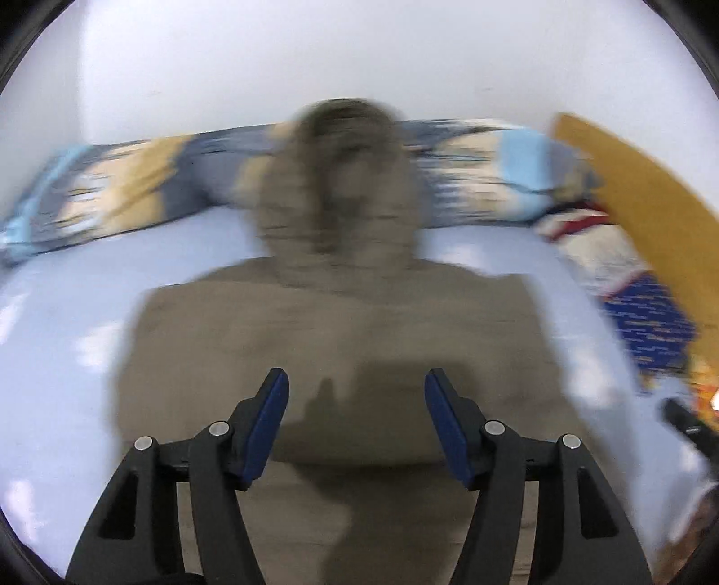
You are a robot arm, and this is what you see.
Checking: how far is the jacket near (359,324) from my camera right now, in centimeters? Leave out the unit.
23.8
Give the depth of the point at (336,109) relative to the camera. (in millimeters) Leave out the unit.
352
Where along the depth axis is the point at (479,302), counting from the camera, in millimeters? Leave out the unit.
312
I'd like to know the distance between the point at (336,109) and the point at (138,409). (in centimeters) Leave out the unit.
45.1
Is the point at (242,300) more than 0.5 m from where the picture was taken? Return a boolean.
False
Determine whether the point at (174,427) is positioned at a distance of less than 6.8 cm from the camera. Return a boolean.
False
